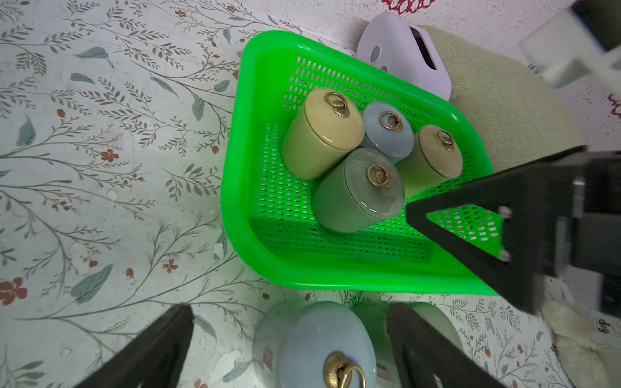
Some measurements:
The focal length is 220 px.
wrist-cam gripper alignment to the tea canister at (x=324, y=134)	right 30 millimetres, up 36 millimetres
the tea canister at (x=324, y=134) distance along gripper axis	168 millimetres
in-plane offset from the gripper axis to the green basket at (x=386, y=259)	right 129 millimetres, down 129 millimetres
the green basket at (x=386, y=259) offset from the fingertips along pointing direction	170 millimetres
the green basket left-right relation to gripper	right
